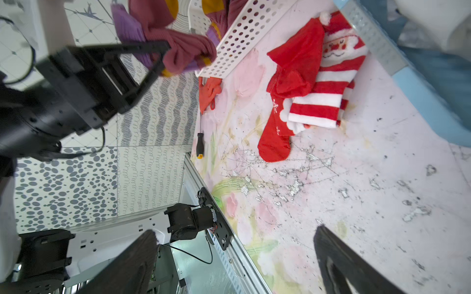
[request] How much up-down offset separates the white basket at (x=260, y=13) from the TCP's approach line in the tool frame in cm?
[reply] up 15.0
[request] The Santa sock at (x=314, y=109) left of the gripper?
[reply] No
[request] The white basket: how far in front of the fingers, along the direction the hand points in cm? Just the number.
[reply] 29.3
